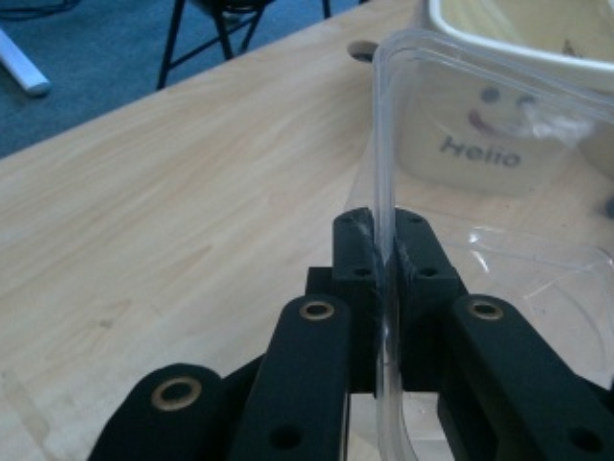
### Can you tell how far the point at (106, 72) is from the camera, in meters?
The camera is 1.417 m from the point at (106, 72).

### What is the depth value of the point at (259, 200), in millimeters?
About 372 mm from the camera.

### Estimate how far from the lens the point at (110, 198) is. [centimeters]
Depth: 36.7 cm.

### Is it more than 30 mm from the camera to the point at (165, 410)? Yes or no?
yes

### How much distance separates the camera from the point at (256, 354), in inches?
Close to 11.6 in.

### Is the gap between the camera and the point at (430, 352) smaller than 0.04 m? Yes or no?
no

